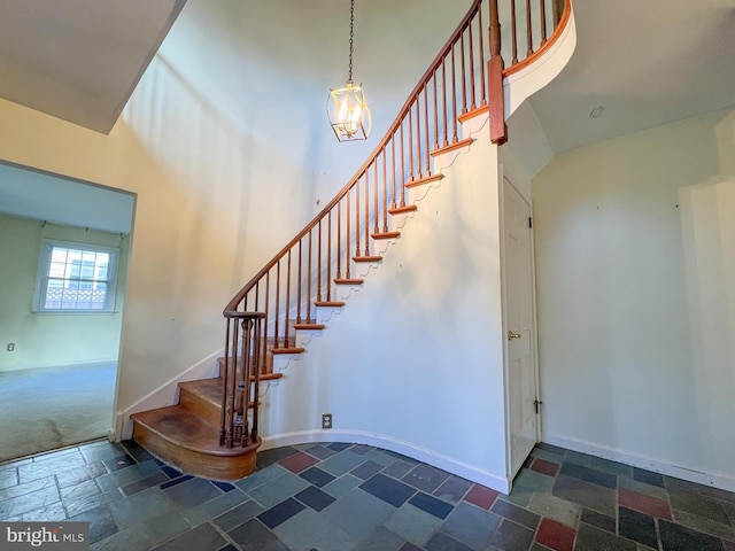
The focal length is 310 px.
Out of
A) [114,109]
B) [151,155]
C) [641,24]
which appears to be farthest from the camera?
[151,155]

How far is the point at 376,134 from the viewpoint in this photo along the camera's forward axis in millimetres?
3826

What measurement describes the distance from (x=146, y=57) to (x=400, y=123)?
69.1 inches

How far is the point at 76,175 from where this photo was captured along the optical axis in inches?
92.0

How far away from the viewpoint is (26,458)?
7.17 ft

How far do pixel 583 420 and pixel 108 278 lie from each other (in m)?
7.87

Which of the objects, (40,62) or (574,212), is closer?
(40,62)

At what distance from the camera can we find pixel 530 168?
262 cm

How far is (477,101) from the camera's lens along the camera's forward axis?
288 cm

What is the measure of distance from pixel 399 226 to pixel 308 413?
1.71 meters

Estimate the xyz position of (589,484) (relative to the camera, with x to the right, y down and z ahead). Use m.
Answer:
(1.43, 1.35, 1.96)

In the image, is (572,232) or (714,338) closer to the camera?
(714,338)

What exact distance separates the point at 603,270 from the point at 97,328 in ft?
26.0

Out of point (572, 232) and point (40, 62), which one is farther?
point (572, 232)

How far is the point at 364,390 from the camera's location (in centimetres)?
249

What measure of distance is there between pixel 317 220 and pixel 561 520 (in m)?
2.60

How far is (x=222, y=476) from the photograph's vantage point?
199cm

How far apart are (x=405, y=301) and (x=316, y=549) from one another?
5.00ft

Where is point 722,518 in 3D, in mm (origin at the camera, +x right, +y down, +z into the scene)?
(1923, 1314, 1655)

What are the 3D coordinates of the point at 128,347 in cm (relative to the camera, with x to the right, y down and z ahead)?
(-203, 61, 260)

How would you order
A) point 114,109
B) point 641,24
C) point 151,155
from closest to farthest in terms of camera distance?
point 641,24 < point 114,109 < point 151,155

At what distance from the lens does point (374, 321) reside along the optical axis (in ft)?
8.17

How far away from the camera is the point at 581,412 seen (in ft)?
8.02
